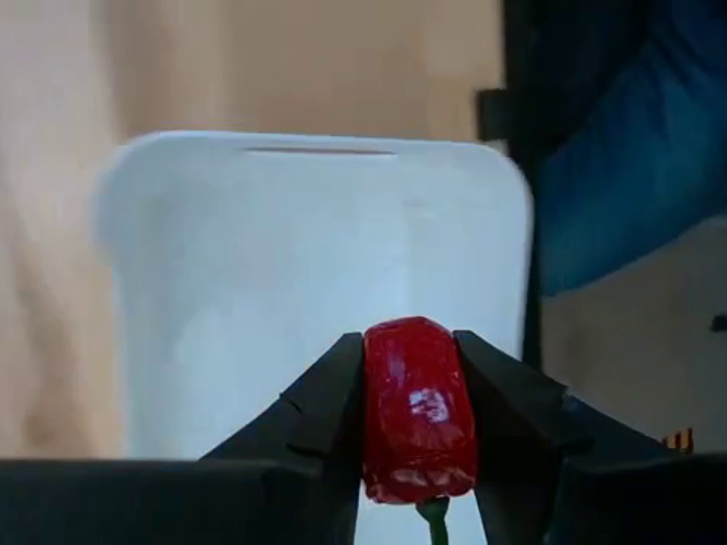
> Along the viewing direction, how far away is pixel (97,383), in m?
0.212 m.
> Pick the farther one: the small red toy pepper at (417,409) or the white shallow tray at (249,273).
The white shallow tray.
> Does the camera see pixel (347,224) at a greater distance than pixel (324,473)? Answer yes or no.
Yes.
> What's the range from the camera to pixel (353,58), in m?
0.230 m.
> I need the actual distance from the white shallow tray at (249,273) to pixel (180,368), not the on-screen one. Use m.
0.054 m.
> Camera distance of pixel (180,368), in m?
0.224 m.
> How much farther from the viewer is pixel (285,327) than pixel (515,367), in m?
0.154 m.
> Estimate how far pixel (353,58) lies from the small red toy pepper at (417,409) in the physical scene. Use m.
0.193 m.
